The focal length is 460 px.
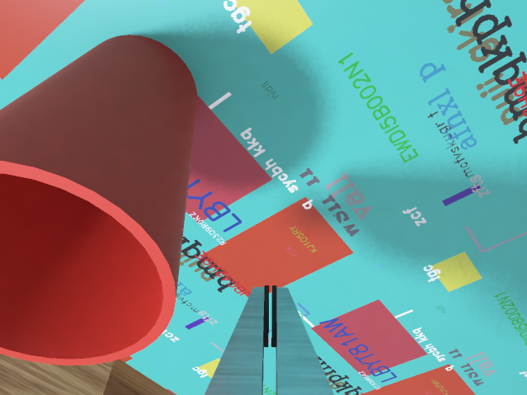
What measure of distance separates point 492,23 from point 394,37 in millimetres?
35

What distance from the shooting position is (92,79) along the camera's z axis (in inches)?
5.09

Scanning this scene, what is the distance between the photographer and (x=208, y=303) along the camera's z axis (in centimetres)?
27.0

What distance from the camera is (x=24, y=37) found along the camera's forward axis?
17.8 cm

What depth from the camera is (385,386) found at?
31.7 cm

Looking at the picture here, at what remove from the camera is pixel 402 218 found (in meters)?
0.226

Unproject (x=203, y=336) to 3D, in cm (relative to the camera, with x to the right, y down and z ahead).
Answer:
(-3.8, 8.8, 28.9)

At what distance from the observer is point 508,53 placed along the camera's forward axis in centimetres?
17.6

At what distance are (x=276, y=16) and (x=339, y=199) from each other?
0.091 m

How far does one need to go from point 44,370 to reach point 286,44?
63.9 centimetres

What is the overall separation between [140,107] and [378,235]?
0.147 metres

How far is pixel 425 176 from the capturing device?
211mm

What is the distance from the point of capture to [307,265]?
248 mm

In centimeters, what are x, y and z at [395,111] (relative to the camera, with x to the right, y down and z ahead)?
(5.5, -3.6, 19.2)

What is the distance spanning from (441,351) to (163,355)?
0.179 meters

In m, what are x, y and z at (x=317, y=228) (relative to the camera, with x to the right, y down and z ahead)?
(0.027, 0.016, 0.232)

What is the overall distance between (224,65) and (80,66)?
59 millimetres

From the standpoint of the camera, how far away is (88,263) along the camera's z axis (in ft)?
0.490
